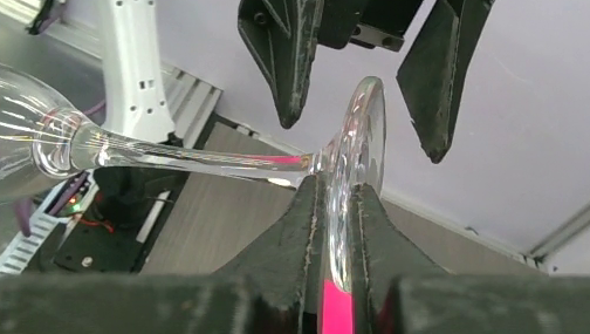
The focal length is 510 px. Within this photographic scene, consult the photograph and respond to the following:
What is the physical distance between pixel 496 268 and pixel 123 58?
73.8 centimetres

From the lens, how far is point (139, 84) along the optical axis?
55.6 cm

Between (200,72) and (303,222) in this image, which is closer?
(303,222)

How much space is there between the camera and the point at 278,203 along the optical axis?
31.90 inches

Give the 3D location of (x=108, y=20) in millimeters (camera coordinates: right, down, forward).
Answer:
(-189, -150, 528)

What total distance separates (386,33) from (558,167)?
0.754 meters

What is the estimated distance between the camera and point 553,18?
0.704 metres

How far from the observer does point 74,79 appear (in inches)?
31.46

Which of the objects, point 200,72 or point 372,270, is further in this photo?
point 200,72

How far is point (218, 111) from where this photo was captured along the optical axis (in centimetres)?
95.5

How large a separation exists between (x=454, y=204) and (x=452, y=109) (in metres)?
0.828

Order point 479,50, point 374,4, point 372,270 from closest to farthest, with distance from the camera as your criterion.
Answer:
point 372,270, point 374,4, point 479,50

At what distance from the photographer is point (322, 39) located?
268 mm

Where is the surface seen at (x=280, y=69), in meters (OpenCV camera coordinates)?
(-0.006, -0.043, 0.223)

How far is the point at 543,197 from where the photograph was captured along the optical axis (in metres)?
0.944

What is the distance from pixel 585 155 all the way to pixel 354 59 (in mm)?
454

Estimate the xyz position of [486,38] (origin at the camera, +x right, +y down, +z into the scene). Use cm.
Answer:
(29.7, -20.0, 74.8)

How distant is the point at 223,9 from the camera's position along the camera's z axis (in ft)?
2.654

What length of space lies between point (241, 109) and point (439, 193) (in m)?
0.419

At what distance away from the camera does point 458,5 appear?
8.99 inches

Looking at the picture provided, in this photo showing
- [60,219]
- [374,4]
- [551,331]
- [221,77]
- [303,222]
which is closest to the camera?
[551,331]

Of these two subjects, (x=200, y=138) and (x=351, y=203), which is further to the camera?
(x=200, y=138)

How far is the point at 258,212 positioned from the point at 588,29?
0.570 m
